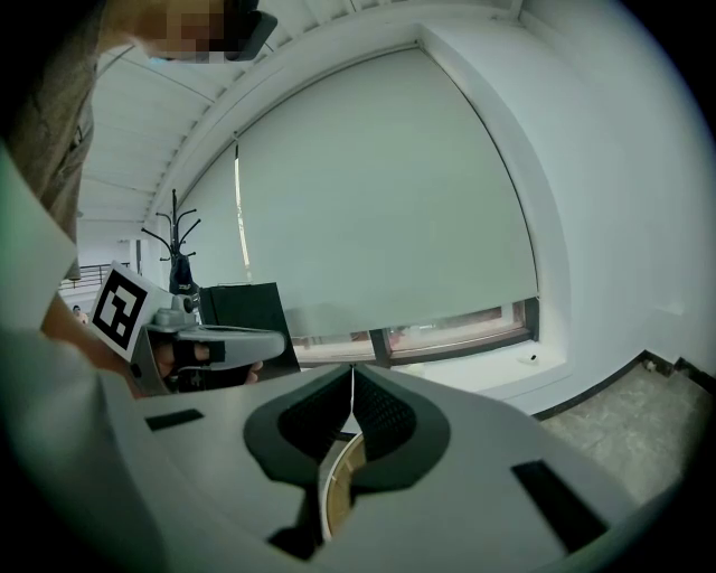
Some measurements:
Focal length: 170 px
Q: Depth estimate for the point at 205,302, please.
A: The point at 205,302 sits 460 mm from the camera.
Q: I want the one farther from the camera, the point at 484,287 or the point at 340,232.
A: Between the point at 340,232 and the point at 484,287, the one that lies farther from the camera is the point at 340,232.
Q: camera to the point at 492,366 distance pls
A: The photo places the point at 492,366 at a depth of 651 mm.
